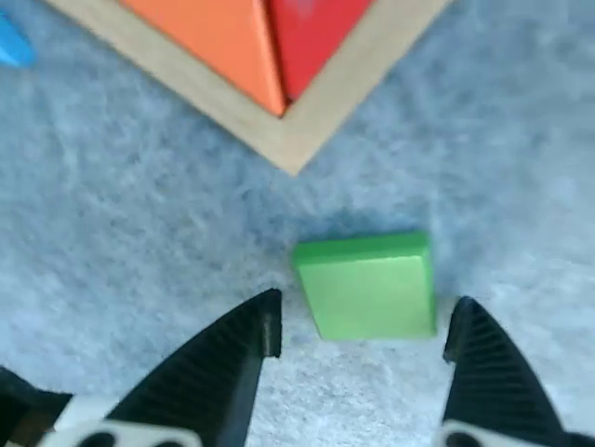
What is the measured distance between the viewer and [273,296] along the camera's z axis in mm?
122

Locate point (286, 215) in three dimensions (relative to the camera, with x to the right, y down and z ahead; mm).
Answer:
(-6, -2, 115)

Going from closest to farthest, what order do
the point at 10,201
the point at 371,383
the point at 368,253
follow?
1. the point at 368,253
2. the point at 10,201
3. the point at 371,383

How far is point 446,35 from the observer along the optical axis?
0.271 feet

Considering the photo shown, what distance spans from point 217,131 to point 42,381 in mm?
173

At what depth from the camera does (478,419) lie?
7.9cm

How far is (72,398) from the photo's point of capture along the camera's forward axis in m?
0.205

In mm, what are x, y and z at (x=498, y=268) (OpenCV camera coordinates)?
(51, 12, 114)

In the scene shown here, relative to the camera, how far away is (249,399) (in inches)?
3.90

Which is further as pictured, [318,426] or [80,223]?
[318,426]

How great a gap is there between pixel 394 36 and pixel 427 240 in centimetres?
5.1

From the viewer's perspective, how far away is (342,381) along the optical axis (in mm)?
159

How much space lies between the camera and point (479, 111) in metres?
0.090

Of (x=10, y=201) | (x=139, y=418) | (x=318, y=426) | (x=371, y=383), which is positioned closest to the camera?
(x=139, y=418)

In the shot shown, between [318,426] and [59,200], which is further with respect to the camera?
[318,426]

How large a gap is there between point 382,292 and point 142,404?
6.4cm

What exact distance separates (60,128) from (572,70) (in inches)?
4.73

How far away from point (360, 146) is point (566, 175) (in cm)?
4.7

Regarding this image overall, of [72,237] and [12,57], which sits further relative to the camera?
[72,237]

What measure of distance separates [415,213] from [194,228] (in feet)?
0.208

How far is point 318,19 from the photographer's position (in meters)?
0.076

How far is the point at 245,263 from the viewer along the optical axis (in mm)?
129

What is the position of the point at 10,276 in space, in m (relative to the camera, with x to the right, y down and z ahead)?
(-0.109, 0.019, 0.154)
